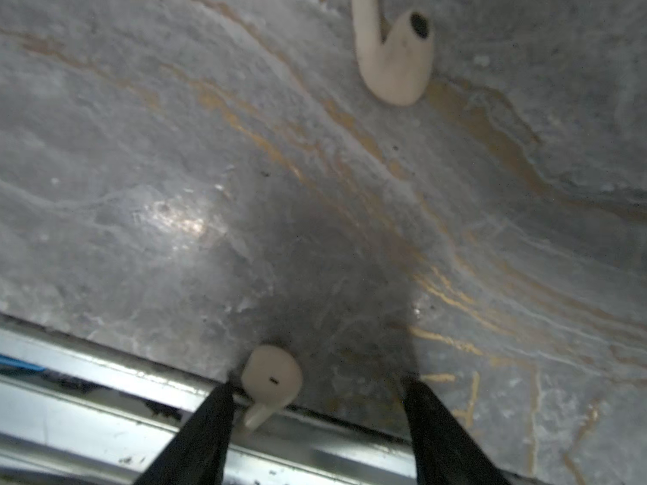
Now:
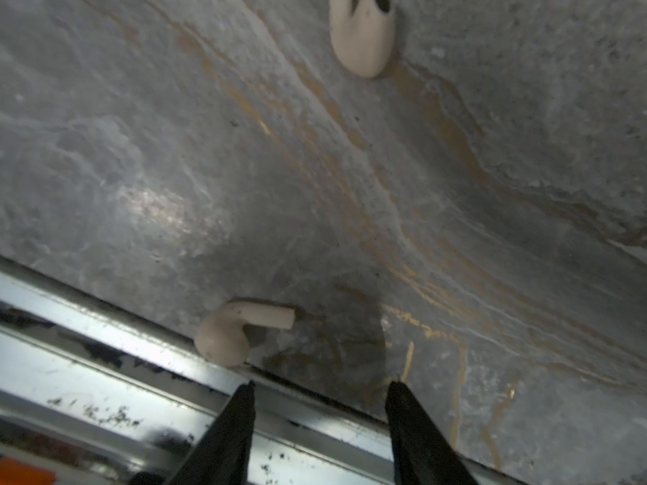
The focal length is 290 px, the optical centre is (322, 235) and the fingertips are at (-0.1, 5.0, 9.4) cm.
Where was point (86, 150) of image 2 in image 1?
[123, 222]
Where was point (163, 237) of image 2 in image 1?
[207, 297]
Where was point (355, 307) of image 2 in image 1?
[411, 343]
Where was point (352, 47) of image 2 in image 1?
[388, 77]
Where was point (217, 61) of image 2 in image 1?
[241, 112]
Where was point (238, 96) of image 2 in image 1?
[267, 145]
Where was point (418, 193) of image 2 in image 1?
[470, 217]
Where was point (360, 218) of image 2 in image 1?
[408, 251]
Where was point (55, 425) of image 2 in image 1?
[126, 480]
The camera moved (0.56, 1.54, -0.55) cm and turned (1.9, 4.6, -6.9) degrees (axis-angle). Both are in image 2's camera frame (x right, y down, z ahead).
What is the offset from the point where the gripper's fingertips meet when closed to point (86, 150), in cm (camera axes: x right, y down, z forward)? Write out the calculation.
Same point in image 1: (123, 222)
Lens distortion: small
Corrected for the turn = (123, 222) rotated by (-1.9, -4.6, 6.9) degrees = (90, 204)
Parallax in y = 204 − 150 = 54 px
Pixels from centre = 204 − 235 = -31 px
Depth = (focal length × move down − pixels from centre × move ahead) ÷ parallax = (290 × 1.54 − (-31) × (-0.55)) ÷ 54 = (446.6 − 17.05) ÷ 54 = 429.55 ÷ 54 = 8.0 cm
Right of the camera = (x − centre x) × depth ÷ focal length = (86 − 322) × 8.0 ÷ 290 = -6.5 cm
Down from the camera = (y − centre y) × depth ÷ focal length = (150 − 235) × 8.0 ÷ 290 = -2.3 cm
From the fingertips = (right, down, depth) − fingertips = (-6.5, -2.3, 8.0) − (-0.1, 5.0, 9.4) = (-6.4, -7.3, -1.4) cm
Between the fingers? no
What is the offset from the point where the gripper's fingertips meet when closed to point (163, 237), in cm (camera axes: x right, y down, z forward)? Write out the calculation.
Same point in image 1: (207, 297)
Lens distortion: small
Corrected for the turn = (207, 297) rotated by (-1.9, -4.6, 6.9) degrees = (171, 293)
Parallax in y = 293 − 237 = 56 px
Pixels from centre = 293 − 235 = 58 px
Depth = (focal length × move down − pixels from centre × move ahead) ÷ parallax = (290 × 1.54 − 58 × (-0.55)) ÷ 56 = (446.6 − (-31.9)) ÷ 56 = 478.5 ÷ 56 = 8.5 cm
Right of the camera = (x − centre x) × depth ÷ focal length = (163 − 322) × 8.5 ÷ 290 = -4.7 cm
Down from the camera = (y − centre y) × depth ÷ focal length = (237 − 235) × 8.5 ÷ 290 = 0.1 cm
From the fingertips = (right, down, depth) − fingertips = (-4.7, 0.1, 8.5) − (-0.1, 5.0, 9.4) = (-4.6, -4.9, -0.9) cm
Between the fingers? no
